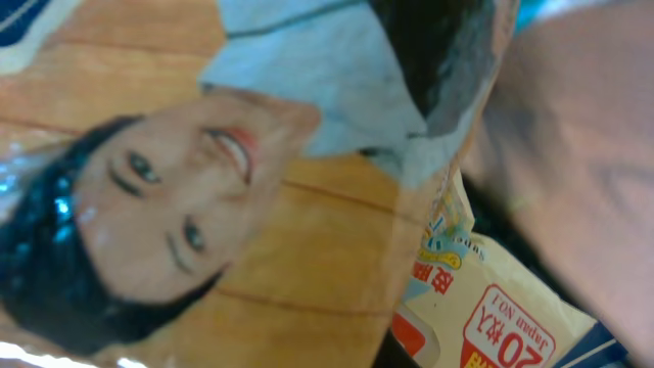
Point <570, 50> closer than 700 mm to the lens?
Yes.
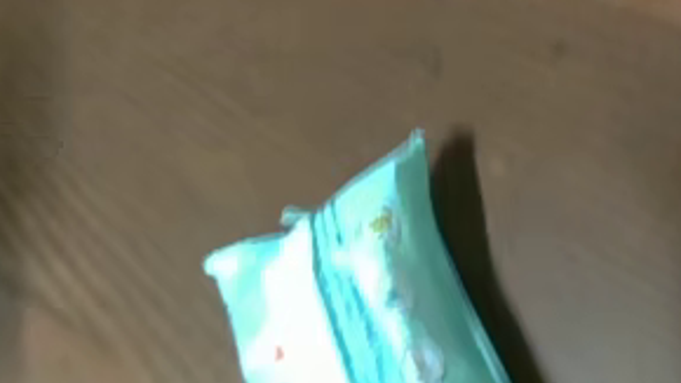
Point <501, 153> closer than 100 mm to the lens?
No.
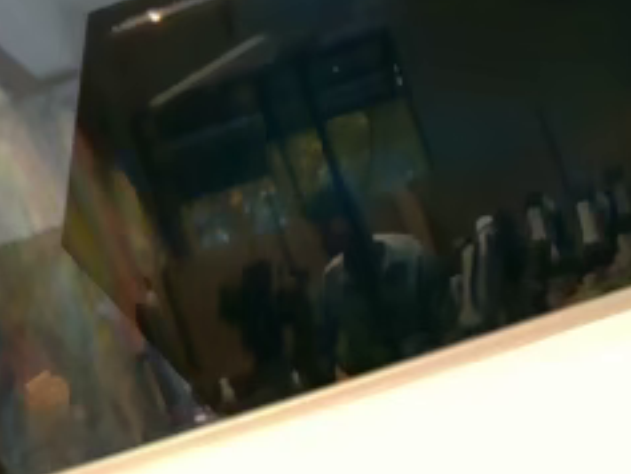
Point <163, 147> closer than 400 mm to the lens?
No.
